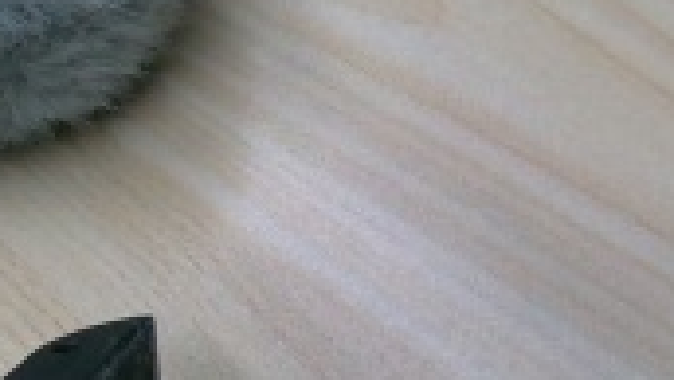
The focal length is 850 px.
Question: How far is the point at column 244, row 217 from me, looking through this camera? Use a full sentence.
Answer: In this image, the depth of the point at column 244, row 217 is roughly 125 millimeters.

Question: Estimate, in the real 3D scene, the distance from the point at column 605, row 276 to the point at column 436, row 158. Use a full sentence.
Answer: The point at column 605, row 276 and the point at column 436, row 158 sit about 31 millimeters from each other.

Question: The point at column 244, row 217 to the point at column 515, row 5, how far? Use a full sentence.
Answer: Measured in 3D, the distance from the point at column 244, row 217 to the point at column 515, row 5 is 60 millimeters.

